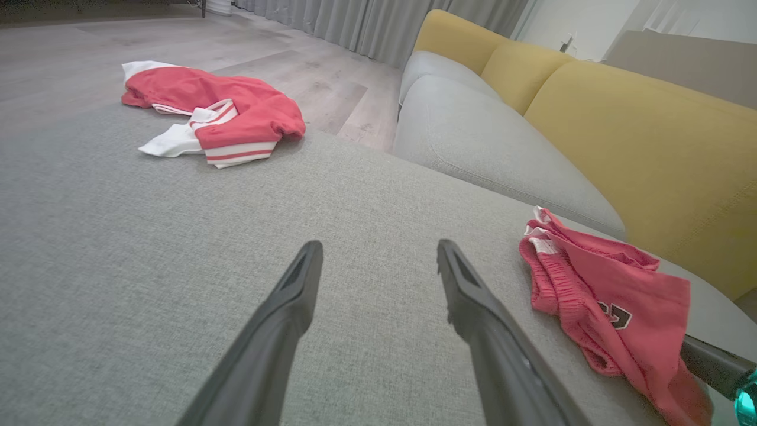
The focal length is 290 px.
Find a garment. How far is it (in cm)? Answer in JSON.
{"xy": [243, 114], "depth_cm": 30.0}
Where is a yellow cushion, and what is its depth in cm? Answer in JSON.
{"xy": [658, 141], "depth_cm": 72.7}
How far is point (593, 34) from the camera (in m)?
1.663
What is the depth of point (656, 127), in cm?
74.9
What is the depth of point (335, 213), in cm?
26.7
